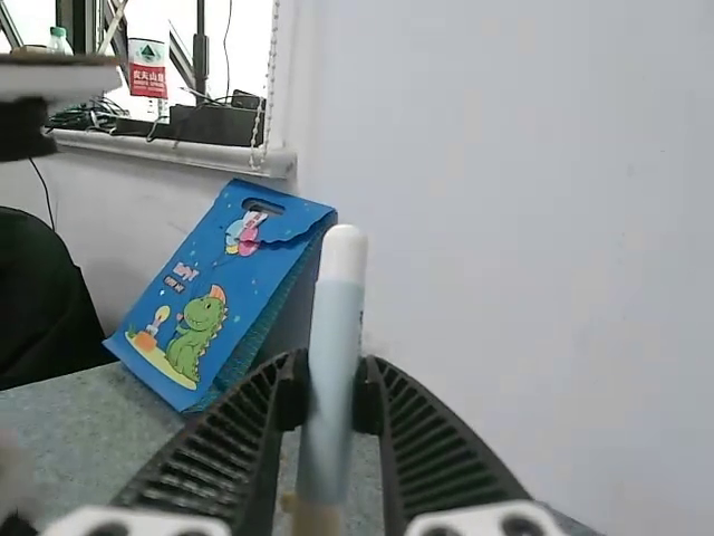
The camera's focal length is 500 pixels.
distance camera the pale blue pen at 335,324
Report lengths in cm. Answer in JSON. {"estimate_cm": 12.4}
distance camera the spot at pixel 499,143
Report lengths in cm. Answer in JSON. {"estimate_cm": 44.4}
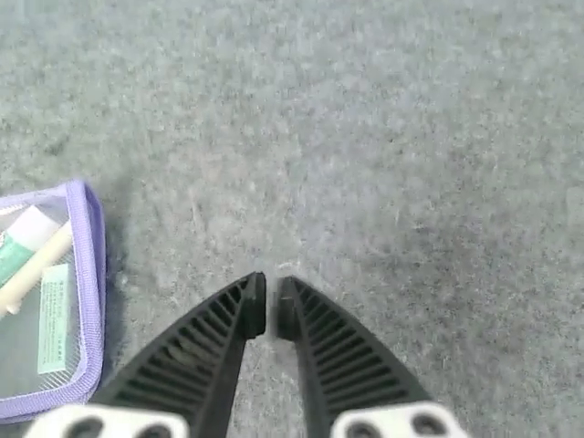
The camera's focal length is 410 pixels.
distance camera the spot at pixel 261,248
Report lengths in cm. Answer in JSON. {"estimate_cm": 25.9}
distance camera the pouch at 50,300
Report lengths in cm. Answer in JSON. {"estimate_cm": 23.7}
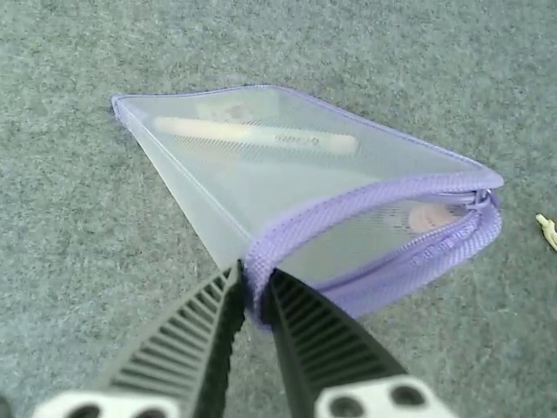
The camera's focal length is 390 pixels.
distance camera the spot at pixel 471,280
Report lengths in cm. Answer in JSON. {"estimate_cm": 33.1}
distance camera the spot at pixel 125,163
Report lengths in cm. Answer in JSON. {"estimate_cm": 28.4}
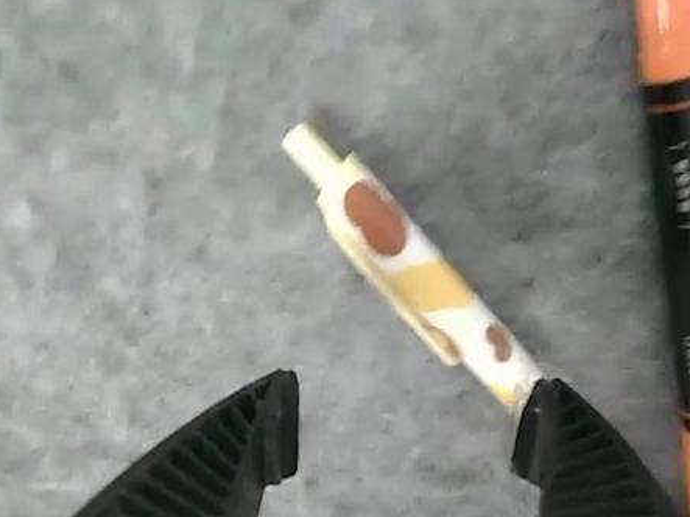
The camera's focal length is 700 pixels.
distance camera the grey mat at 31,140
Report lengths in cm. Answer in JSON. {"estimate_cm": 13.6}
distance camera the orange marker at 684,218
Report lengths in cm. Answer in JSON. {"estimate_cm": 13.2}
